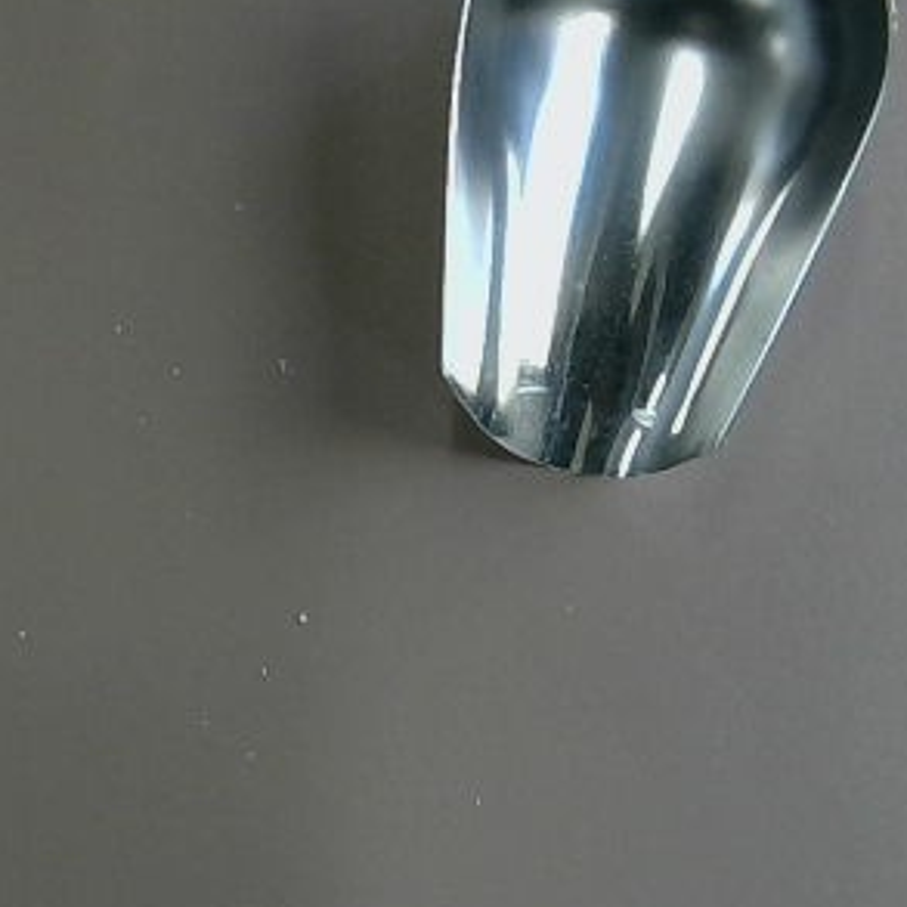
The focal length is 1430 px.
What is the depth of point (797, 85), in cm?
33.0
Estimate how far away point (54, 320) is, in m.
0.361
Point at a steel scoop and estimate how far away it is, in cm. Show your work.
Location: (676, 23)
Edge pixels: (460, 64), (871, 119)
Apparent span = sqrt((871 - 460)**2 + (119 - 64)**2) = 415 px
Actual span ~ 9.3 cm
Depth = focal length * actual span / apparent span = 1430 * 9.3 / 415 = 32.0 cm
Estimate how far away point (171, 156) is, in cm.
36.4
